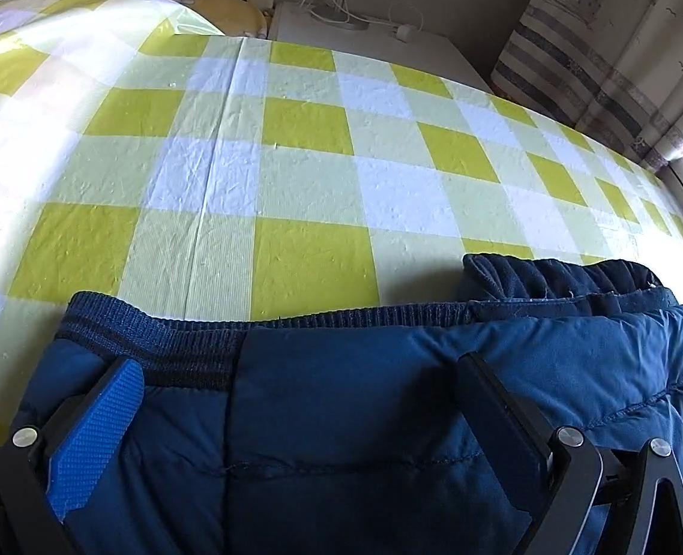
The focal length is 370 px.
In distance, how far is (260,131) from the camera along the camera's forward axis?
0.21 meters

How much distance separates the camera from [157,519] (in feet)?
0.30

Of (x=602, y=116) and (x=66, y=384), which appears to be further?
(x=602, y=116)

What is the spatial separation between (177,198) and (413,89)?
0.737 ft

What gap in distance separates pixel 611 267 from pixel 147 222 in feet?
0.92

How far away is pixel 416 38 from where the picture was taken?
32.05 inches

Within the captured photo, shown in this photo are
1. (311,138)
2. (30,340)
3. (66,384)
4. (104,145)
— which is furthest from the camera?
(311,138)

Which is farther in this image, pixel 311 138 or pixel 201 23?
pixel 201 23

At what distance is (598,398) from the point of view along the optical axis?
0.14 metres

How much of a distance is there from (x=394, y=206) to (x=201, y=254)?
105mm

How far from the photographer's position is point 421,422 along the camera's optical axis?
0.12m

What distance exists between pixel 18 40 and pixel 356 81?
0.26 metres

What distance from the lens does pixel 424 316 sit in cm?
14.6

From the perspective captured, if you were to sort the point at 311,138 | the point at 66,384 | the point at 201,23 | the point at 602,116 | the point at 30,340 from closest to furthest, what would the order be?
the point at 66,384
the point at 30,340
the point at 311,138
the point at 201,23
the point at 602,116

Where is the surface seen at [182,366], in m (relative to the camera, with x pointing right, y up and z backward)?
(-0.055, -0.032, -0.119)

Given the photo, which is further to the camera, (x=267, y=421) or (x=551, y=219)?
(x=551, y=219)

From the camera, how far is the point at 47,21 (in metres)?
0.15

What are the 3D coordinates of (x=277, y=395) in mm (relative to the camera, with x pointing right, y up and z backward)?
(-21, -39, -118)

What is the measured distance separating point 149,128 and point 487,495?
0.812 feet

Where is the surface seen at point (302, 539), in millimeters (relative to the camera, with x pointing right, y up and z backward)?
(-10, -85, -98)

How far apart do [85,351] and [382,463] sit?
107mm

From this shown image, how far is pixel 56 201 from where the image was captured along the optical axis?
143mm

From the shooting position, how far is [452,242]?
0.20 m
